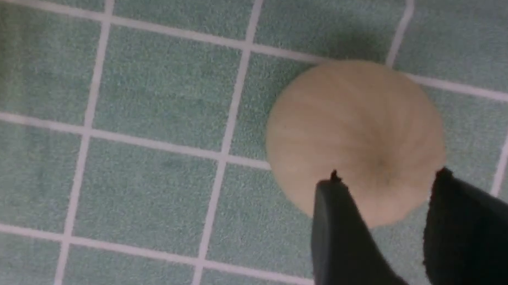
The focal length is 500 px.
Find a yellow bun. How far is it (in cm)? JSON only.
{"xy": [355, 125], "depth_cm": 13.5}
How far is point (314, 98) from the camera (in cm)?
14.1
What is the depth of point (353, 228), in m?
0.091
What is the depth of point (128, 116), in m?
0.170
